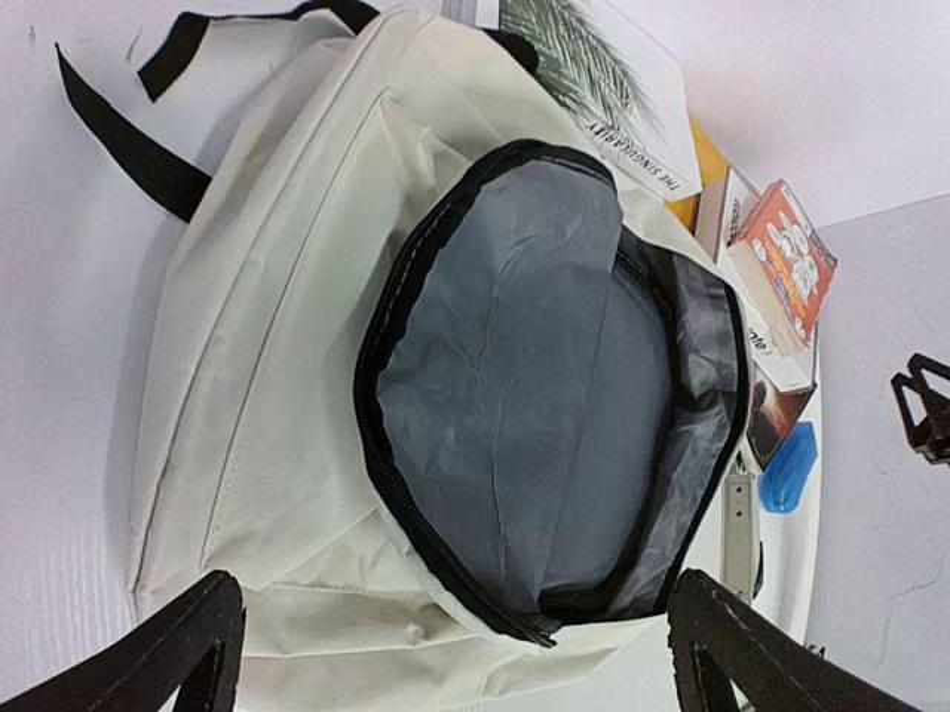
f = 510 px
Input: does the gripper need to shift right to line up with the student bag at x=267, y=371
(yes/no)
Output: No
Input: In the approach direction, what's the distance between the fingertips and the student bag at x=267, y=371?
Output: About 9.4 centimeters, forward only.
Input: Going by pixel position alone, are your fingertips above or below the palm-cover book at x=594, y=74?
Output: In the image, the fingertips are below the palm-cover book at x=594, y=74.
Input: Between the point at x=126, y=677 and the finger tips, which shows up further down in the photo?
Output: The point at x=126, y=677 is further down in the photo.
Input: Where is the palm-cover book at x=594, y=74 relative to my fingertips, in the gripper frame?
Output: The gripper should go 10.5 centimeters right, 13.1 centimeters up and 35.5 centimeters forward.
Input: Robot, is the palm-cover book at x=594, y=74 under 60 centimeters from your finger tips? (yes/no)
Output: Yes
